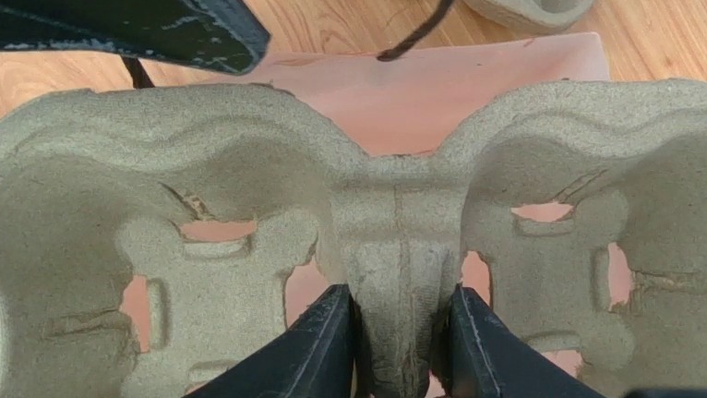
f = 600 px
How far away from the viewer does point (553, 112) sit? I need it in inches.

~5.2 inches

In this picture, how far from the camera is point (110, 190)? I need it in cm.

~14.8 centimeters

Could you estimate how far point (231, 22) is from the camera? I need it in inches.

~4.2 inches

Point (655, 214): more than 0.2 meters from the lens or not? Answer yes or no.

No

